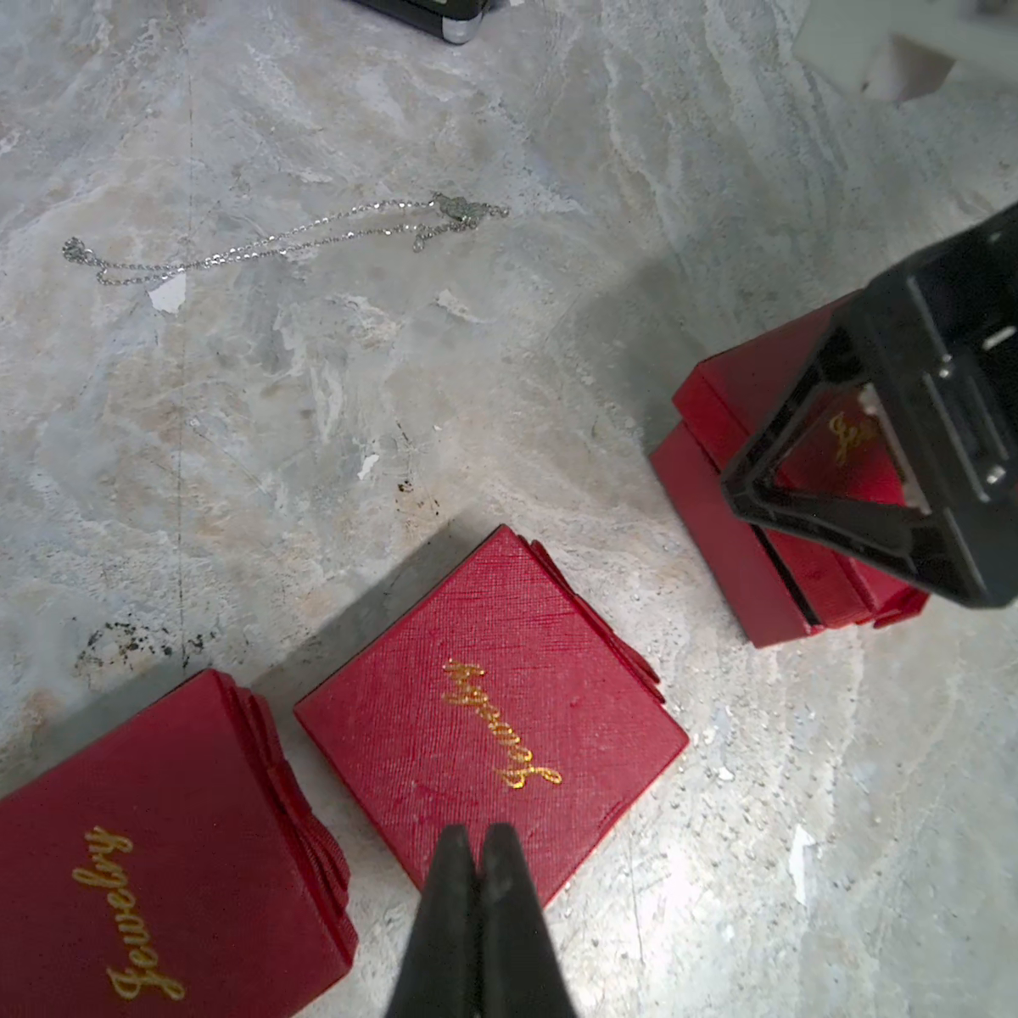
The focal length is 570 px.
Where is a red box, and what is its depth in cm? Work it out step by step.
Pixel: (492, 715)
Endpoints: (383, 836), (614, 634)
Apparent size = sqrt((614 - 383)**2 + (836 - 634)**2) = 307 px
Real size ~ 8.7 cm
Distance from the camera = focal length * real size / apparent size = 570 * 8.7 / 307 = 16.2 cm
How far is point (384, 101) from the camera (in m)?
0.287
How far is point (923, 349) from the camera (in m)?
0.111
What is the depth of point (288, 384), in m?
0.234
